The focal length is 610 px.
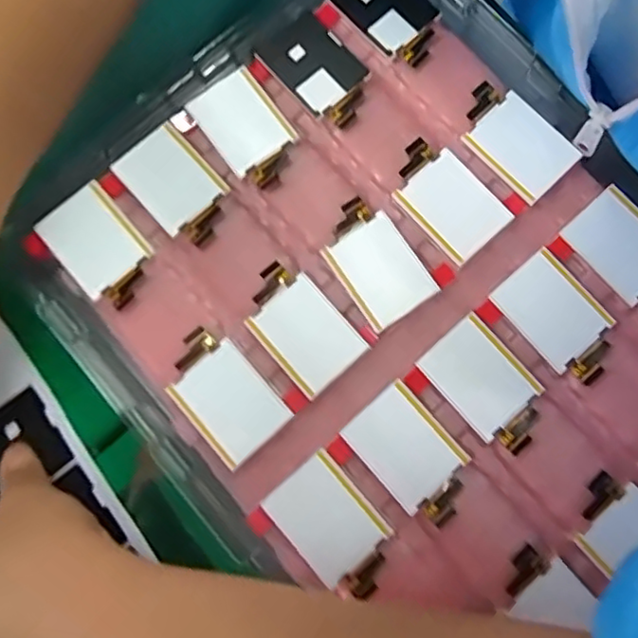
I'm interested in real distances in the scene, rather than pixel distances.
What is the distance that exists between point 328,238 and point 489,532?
0.489ft

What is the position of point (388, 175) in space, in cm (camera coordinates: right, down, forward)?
(3.5, -6.9, 29.0)

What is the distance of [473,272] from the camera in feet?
0.898

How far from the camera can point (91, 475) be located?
0.325 meters

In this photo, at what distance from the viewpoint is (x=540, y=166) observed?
0.269m

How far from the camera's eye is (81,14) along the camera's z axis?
289 mm

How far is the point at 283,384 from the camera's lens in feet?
0.928

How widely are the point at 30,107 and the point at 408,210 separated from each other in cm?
17.0

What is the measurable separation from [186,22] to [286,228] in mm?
118

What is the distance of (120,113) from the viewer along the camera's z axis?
319mm

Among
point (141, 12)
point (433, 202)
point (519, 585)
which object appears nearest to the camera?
point (519, 585)

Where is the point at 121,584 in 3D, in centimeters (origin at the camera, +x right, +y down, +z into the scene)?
(-6.9, 9.7, 24.4)

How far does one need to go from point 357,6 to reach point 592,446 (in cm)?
23.7

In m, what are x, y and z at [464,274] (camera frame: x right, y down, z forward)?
(0.068, -0.021, 0.274)

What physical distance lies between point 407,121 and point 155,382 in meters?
0.168

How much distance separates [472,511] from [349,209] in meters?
0.146

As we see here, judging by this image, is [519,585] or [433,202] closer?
[519,585]

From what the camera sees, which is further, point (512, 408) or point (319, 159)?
point (319, 159)

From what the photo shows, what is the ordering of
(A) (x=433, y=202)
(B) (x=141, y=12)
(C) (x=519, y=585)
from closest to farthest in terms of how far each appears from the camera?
(C) (x=519, y=585) → (A) (x=433, y=202) → (B) (x=141, y=12)

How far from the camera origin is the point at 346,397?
27.2 cm

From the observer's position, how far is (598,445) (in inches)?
9.90

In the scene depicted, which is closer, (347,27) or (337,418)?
(337,418)

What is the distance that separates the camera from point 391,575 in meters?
0.255
